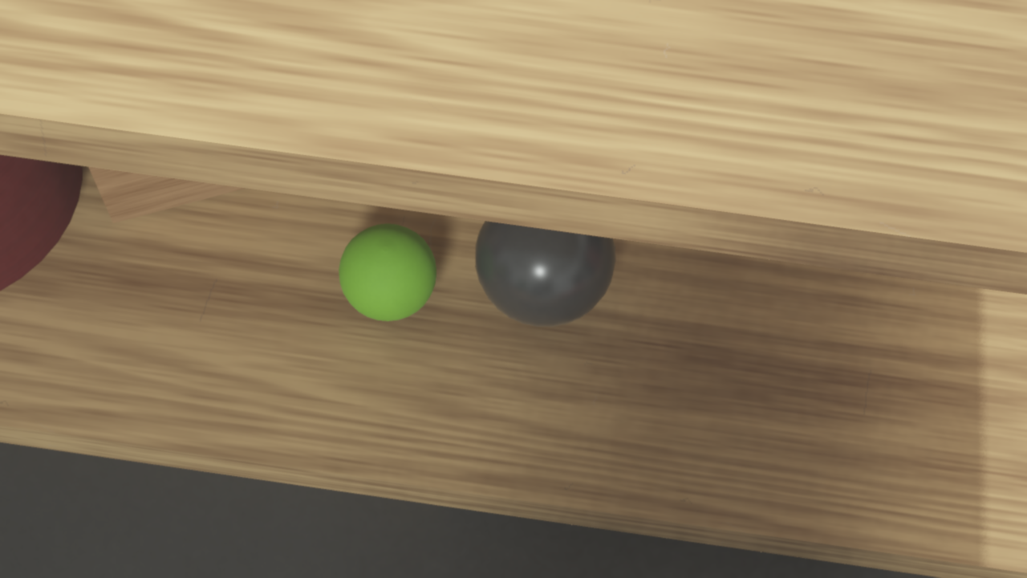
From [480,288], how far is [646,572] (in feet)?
0.31

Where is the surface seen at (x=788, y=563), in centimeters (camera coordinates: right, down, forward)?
(7.7, 7.7, 40.6)

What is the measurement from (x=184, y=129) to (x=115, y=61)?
0.02 meters

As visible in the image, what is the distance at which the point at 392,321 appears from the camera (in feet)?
1.38

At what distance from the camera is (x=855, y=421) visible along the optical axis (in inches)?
16.15

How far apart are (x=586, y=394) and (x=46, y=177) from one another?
0.17m

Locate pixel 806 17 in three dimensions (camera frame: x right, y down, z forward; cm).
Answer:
(5.4, -5.0, 26.9)

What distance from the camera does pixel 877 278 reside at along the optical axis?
1.416ft

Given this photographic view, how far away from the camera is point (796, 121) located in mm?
258

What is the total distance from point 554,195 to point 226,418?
18.4cm

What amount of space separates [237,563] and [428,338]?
82 mm

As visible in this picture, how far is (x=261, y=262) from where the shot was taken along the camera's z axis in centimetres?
42.8

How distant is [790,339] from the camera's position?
421 mm

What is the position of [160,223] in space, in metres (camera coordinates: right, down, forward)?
(-0.106, -0.020, 0.433)

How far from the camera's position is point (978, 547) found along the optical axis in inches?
15.53

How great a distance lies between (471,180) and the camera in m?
0.25

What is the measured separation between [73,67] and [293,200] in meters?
0.18

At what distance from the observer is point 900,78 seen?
263mm
